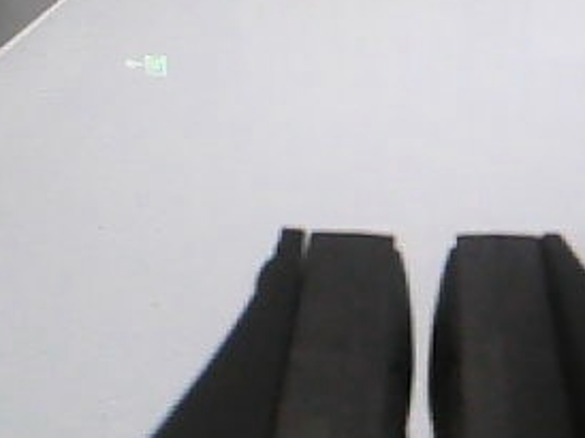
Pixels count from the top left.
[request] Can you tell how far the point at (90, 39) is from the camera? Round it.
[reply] 76 centimetres.
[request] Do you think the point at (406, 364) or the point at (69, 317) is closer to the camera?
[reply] The point at (406, 364).
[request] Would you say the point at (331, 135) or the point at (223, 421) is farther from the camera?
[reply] The point at (331, 135).
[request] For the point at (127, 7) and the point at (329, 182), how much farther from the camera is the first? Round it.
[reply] 26 centimetres.
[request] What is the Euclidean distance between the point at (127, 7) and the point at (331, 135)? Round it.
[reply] 28 centimetres.
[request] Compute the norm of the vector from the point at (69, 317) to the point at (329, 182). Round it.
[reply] 16 centimetres.
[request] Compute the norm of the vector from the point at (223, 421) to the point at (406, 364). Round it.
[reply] 2 centimetres.
